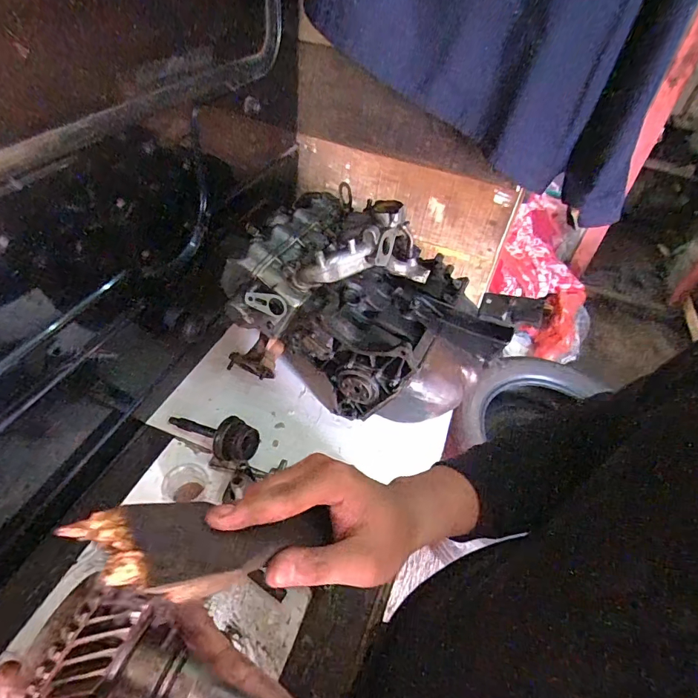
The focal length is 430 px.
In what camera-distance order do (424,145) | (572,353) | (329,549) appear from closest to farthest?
1. (329,549)
2. (424,145)
3. (572,353)

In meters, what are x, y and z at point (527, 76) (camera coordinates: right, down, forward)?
(0.295, -0.449, 0.716)

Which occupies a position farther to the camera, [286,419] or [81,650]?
[286,419]

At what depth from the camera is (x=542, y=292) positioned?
182.6 cm

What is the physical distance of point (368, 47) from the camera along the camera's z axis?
71.9 cm

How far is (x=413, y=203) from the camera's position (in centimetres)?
101.5

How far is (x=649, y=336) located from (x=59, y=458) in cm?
236.9

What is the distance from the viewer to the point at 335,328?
0.756m

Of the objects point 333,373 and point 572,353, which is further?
point 572,353

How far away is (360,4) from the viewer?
23.32 inches

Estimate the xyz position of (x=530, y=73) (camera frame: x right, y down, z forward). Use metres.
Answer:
(0.296, -0.448, 0.706)

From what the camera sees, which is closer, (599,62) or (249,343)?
(599,62)

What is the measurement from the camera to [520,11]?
533 mm

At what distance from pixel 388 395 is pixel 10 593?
0.624 metres

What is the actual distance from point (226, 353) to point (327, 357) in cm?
31.9

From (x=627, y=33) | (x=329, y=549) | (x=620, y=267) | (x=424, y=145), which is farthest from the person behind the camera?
(x=620, y=267)

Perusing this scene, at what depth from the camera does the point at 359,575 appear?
0.847ft

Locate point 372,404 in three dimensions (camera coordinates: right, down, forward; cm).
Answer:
(4.3, 10.2, 79.9)

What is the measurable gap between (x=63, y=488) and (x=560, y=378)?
3.987ft

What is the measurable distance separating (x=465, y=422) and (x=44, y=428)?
0.936 meters

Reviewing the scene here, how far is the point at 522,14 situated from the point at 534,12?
0.019 meters

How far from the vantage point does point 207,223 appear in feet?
2.523

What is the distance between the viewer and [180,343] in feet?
2.856
